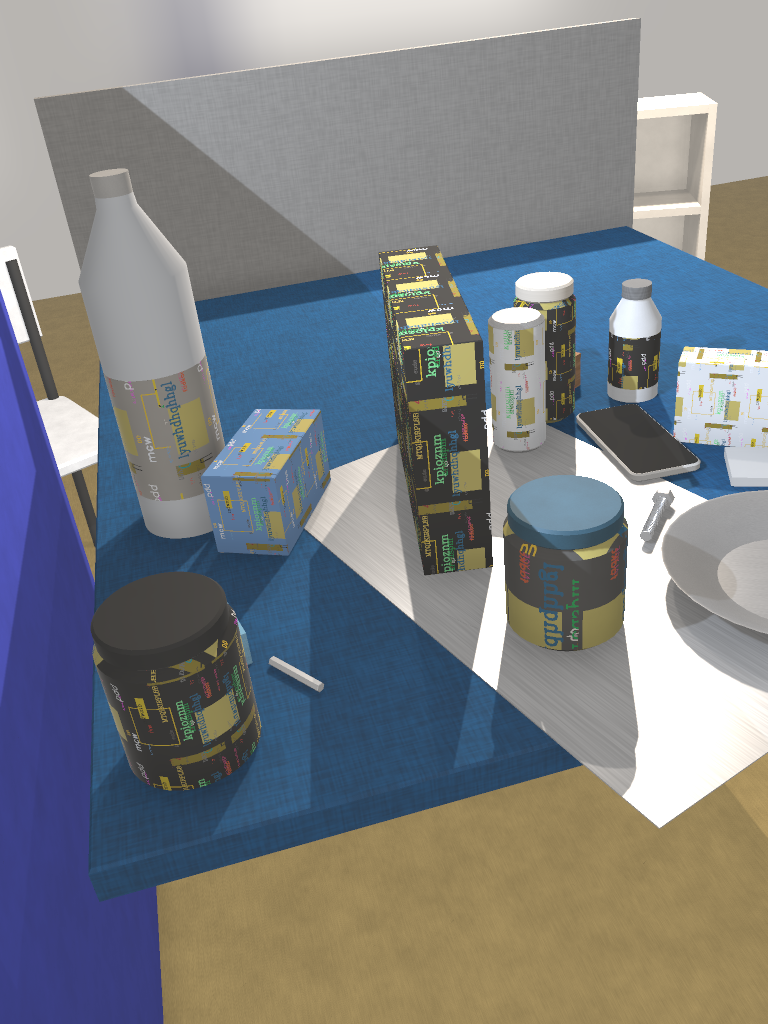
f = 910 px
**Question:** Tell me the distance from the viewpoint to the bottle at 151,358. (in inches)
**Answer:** 29.2 in

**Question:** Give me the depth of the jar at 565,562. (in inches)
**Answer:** 23.5 in

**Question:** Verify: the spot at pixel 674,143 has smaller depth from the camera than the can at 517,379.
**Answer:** no

